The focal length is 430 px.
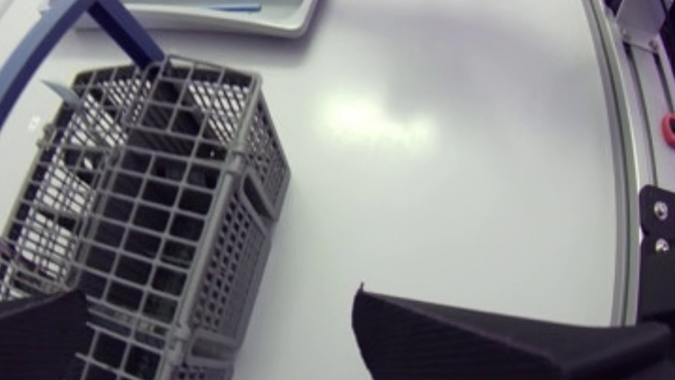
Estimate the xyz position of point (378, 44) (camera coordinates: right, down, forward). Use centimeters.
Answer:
(4.5, -14.0, 39.9)

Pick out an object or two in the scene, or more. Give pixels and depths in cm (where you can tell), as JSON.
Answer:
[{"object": "grey mesh cutlery basket", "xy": [153, 224]}, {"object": "table", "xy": [425, 168], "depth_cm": 34.2}]

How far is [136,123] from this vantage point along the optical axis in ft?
0.763

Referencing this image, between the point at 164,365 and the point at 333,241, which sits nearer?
the point at 164,365

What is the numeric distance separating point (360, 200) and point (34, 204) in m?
0.236

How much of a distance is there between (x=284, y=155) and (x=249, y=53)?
148 millimetres

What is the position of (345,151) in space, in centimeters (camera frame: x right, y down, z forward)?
(0.7, -3.2, 35.4)

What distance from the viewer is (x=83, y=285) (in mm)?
196

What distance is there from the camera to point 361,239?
12.65 inches

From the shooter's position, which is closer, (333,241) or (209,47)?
(333,241)

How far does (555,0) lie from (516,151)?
222mm

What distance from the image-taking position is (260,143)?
0.849 feet

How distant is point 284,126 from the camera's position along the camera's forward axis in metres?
0.368

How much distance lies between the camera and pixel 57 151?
0.771ft

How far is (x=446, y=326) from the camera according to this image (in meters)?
0.073

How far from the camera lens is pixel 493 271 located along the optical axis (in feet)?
0.997

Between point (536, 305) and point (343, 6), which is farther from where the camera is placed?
point (343, 6)

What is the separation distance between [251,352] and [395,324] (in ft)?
0.759
